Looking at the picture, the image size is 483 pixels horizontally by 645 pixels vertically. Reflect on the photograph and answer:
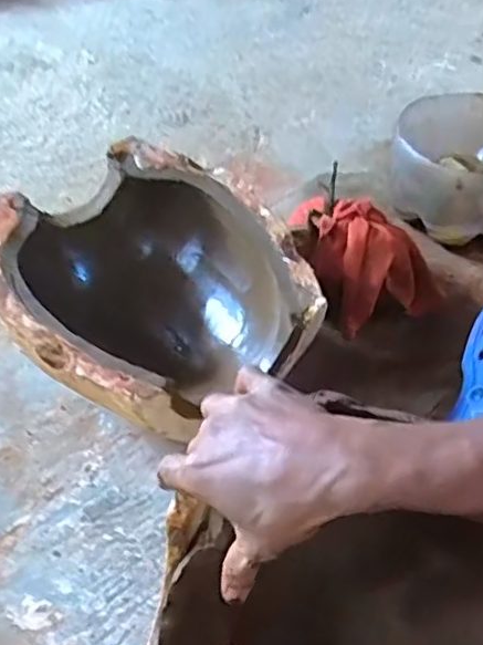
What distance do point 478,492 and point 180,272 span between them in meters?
0.499

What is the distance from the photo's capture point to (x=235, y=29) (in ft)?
4.913

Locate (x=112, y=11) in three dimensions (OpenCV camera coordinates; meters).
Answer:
(-0.297, -0.717, 1.579)

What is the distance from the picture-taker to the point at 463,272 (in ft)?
2.795

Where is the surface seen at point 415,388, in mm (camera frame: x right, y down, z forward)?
(203, 78, 749)

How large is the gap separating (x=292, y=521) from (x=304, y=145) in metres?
0.873

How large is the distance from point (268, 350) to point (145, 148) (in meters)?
0.299

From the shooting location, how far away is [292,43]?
1.421m

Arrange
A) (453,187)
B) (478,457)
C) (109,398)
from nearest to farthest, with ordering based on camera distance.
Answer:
(478,457), (109,398), (453,187)

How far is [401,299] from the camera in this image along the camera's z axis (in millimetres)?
761

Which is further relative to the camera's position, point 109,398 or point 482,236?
point 482,236

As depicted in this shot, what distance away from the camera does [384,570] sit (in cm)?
50.0

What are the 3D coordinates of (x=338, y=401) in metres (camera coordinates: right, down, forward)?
(0.068, 0.055, 0.451)

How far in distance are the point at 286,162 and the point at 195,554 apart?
775 mm

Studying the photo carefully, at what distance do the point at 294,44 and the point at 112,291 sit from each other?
924mm

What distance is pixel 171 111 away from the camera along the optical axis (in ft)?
3.955

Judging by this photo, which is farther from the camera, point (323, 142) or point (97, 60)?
point (97, 60)

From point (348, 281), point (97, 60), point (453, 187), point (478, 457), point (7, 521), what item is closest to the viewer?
point (478, 457)

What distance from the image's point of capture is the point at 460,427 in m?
0.363

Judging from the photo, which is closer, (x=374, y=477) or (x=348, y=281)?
(x=374, y=477)

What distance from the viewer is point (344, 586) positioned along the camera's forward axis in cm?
50.3

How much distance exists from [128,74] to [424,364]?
863mm

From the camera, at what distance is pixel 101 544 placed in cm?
60.4
